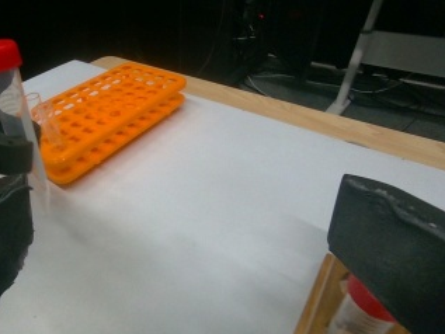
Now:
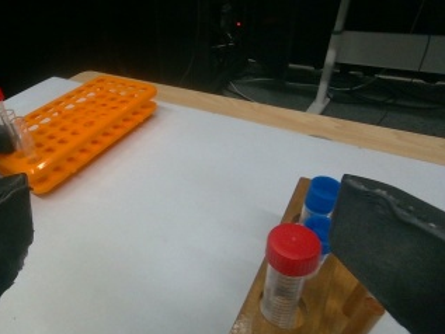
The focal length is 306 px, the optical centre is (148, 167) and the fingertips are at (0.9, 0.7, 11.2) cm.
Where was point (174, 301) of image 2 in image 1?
[204, 312]
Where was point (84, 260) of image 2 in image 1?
[107, 259]
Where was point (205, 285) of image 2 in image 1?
[238, 297]
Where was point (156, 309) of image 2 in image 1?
[185, 319]
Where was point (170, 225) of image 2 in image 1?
[199, 228]
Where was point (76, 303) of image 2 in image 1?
[98, 306]
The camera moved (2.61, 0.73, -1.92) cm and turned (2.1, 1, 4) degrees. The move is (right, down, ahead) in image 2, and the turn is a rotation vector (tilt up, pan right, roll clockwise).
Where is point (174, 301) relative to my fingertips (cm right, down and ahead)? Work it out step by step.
Same point in image 1: (204, 312)
Lens distortion: small
With the camera's turn undone = (204, 312) rotated by (-2.1, -1, -4) degrees = (210, 321)
Shift in x = 210 - 174 = 36 px
Pixels from centre = 210 - 148 = 62 px
Depth = (focal length · move right - pixels from centre · move ahead) / shift = (306 · 2.61 - 62 · (-1.92)) / 36 = (798.66 - (-119.04)) / 36 = 917.7 / 36 = 25.5 cm
Right of the camera = (x - centre x) · depth / focal length = (174 - 148) · 25.5 / 306 = 2.2 cm
Down from the camera = (y - centre y) · depth / focal length = (301 - 167) · 25.5 / 306 = 11.2 cm
From the fingertips = (right, down, depth) - fingertips = (2.2, 11.2, 25.5) - (0.9, 0.7, 11.2) = (1.3, 10.5, 14.3) cm
If I closed now, would that point be between the fingertips? no
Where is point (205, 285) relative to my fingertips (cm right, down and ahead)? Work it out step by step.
Same point in image 1: (238, 297)
Lens distortion: small
With the camera's turn undone = (238, 297) rotated by (-2.1, -1, -4) degrees = (243, 303)
Shift in x = 243 - 205 = 38 px
Pixels from centre = 243 - 148 = 95 px
Depth = (focal length · move right - pixels from centre · move ahead) / shift = (306 · 2.61 - 95 · (-1.92)) / 38 = (798.66 - (-182.4)) / 38 = 981.06 / 38 = 25.8 cm
Right of the camera = (x - centre x) · depth / focal length = (205 - 148) · 25.8 / 306 = 4.8 cm
Down from the camera = (y - centre y) · depth / focal length = (285 - 167) · 25.8 / 306 = 9.9 cm
From the fingertips = (right, down, depth) - fingertips = (4.8, 9.9, 25.8) - (0.9, 0.7, 11.2) = (3.9, 9.2, 14.6) cm
If I closed now, would that point be between the fingertips? no
